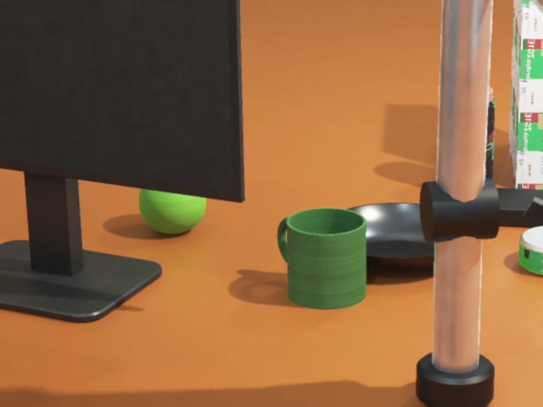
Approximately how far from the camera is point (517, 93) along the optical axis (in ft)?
6.50

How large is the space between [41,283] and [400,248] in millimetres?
422

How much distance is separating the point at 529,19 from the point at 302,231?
49.4cm

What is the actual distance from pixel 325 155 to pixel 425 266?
0.47 m

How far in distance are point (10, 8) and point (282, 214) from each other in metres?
0.47

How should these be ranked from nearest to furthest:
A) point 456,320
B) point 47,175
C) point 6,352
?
point 456,320 → point 6,352 → point 47,175

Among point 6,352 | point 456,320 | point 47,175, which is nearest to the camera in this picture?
point 456,320

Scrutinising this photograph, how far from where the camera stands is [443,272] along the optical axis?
4.530 feet

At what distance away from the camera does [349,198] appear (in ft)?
6.49

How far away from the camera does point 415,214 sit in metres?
1.84

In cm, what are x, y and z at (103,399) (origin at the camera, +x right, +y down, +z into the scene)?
(-16.1, 18.7, 144.8)

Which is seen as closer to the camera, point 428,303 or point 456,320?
point 456,320

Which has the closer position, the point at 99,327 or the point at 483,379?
the point at 483,379

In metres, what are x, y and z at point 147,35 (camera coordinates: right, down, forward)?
(-0.128, -0.173, 1.561)

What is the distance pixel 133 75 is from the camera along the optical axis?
158.3 cm

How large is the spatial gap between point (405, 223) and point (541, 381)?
0.41 m

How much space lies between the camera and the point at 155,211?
182.9cm

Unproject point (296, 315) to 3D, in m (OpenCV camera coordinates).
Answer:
(0.027, 0.120, 1.628)

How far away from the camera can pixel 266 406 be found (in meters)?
1.43

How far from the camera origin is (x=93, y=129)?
64.05 inches

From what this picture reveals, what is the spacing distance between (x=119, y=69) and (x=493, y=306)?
474mm

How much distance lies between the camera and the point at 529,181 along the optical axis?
199.1 centimetres

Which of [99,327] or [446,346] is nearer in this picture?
[446,346]
